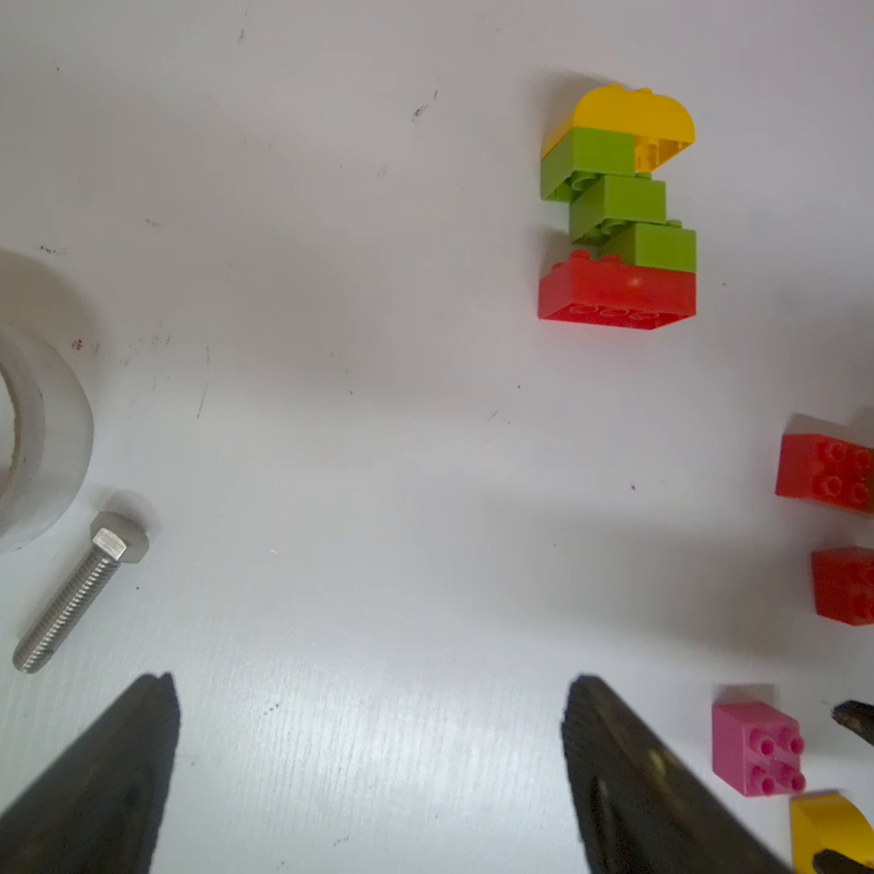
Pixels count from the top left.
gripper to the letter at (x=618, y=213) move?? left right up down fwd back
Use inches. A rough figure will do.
Right 5 in, up 2 in, forward 7 in.
